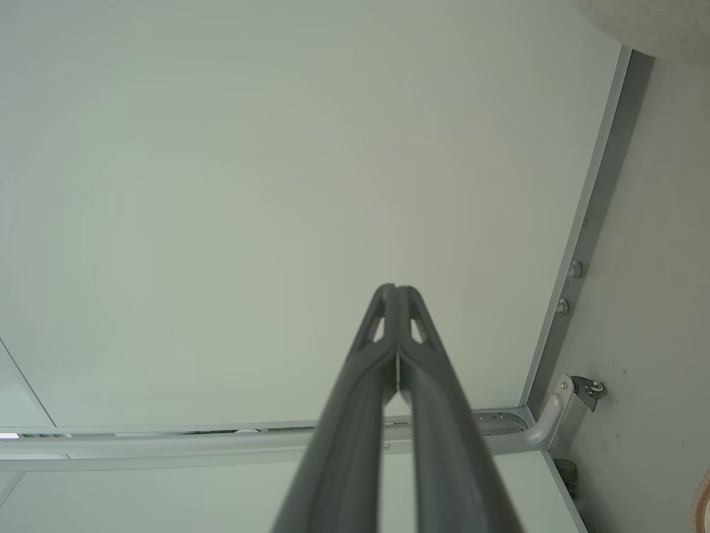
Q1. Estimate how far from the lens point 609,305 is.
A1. Approximately 66.8 cm.

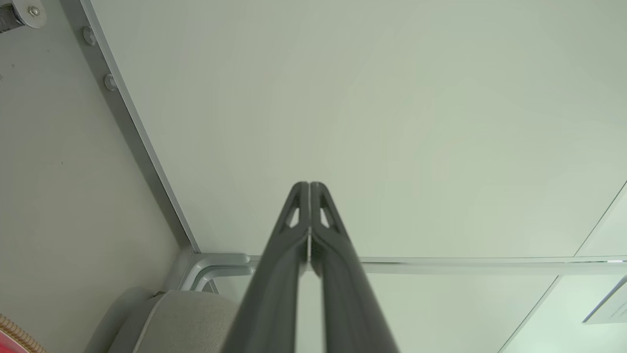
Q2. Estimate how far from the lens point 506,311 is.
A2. Approximately 104.0 cm.

